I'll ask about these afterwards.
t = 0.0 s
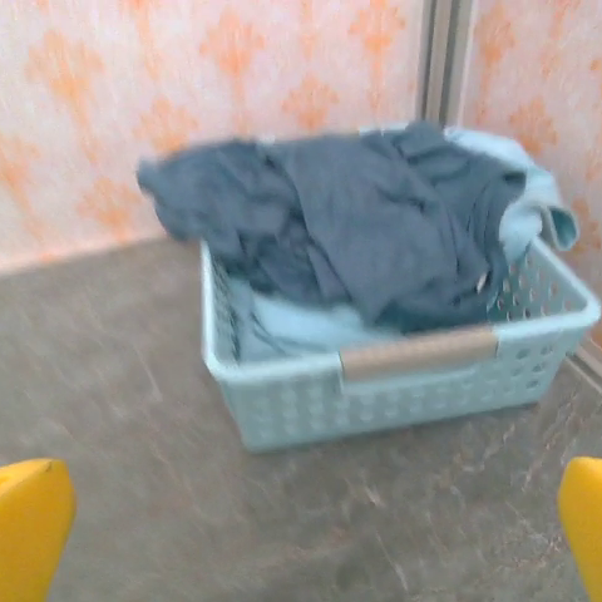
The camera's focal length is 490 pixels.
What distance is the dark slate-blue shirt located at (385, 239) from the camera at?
34.1 cm
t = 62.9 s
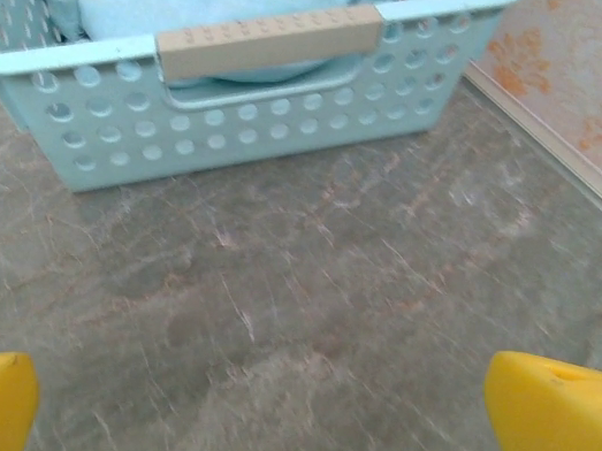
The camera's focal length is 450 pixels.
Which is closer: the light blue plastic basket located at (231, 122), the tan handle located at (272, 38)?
the tan handle
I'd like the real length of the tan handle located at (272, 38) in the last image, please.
7.9 cm
